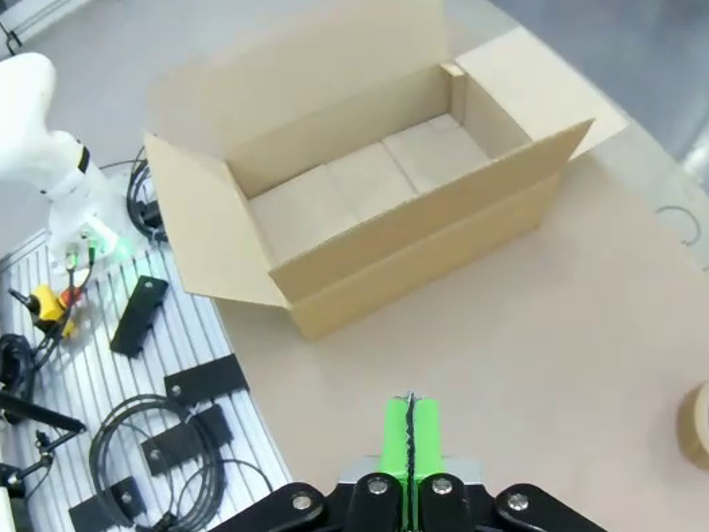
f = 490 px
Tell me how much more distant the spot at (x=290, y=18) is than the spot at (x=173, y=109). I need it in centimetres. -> 148.1 cm
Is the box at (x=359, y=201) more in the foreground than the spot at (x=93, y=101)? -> yes
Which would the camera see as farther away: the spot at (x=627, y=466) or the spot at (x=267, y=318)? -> the spot at (x=267, y=318)
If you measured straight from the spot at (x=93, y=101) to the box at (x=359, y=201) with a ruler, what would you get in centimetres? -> 239.9 cm
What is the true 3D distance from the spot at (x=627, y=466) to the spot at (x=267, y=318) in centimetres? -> 47.4 cm
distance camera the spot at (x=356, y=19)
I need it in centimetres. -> 56.7 cm
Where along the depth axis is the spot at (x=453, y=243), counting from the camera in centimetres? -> 55.2 cm
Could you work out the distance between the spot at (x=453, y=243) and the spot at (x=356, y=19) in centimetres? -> 31.0 cm
